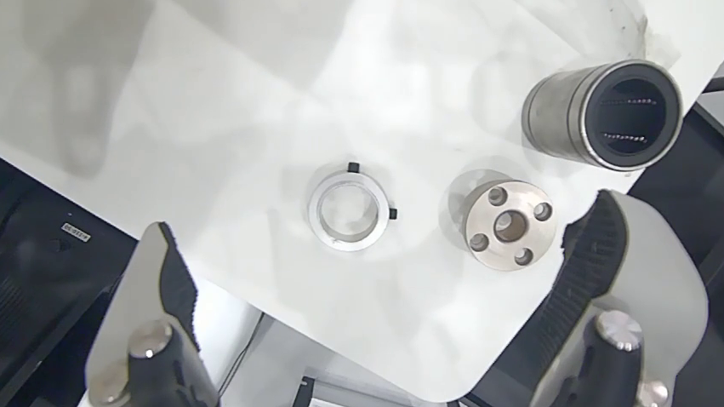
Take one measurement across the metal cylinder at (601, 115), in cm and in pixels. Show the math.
True size ≈ 5.0 cm
Edge pixels: (595, 66), (609, 170)
Apparent size = √((609 − 595)² + (170 − 66)²) = 105 px
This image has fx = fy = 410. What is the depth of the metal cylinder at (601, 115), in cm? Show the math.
Depth = focal length × true size ÷ apparent size = 410 × 5.0 ÷ 105 = 19.5 cm
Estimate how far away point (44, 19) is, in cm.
22.4
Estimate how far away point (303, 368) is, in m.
0.910
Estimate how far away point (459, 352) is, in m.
0.282
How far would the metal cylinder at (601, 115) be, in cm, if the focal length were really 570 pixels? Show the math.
Depth = focal length × true size ÷ apparent size = 570 × 5.0 ÷ 105 = 27.1 cm
